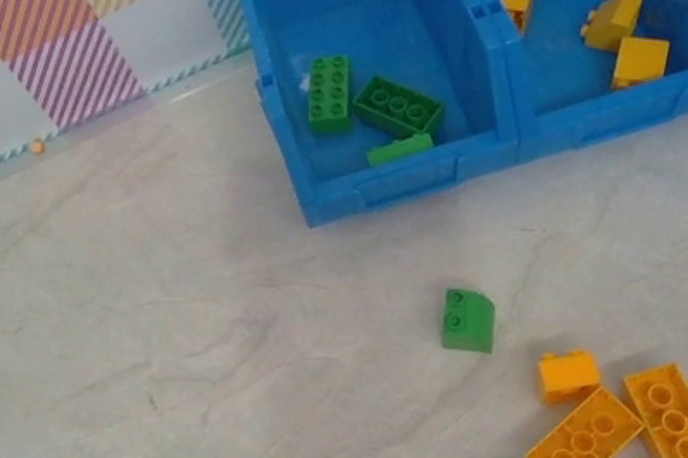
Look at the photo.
A tight bounding box around the green brick at (x=330, y=76) must grow to also include the yellow brick at (x=566, y=377). Which side edge has to be pushed outward, the left or right one?
Answer: right
Is it wrong to say that the yellow brick at (x=566, y=377) sits right of the green lego at (x=387, y=104) from the camera's point of view?
Answer: no
If a banner gradually covered the image from the top down, which of the yellow brick at (x=566, y=377) or the green brick at (x=330, y=76) would be hidden first?
Answer: the green brick
Sweeping upward from the bottom border of the picture, would the yellow brick at (x=566, y=377) be reached before the green brick at (x=330, y=76)?
Answer: yes
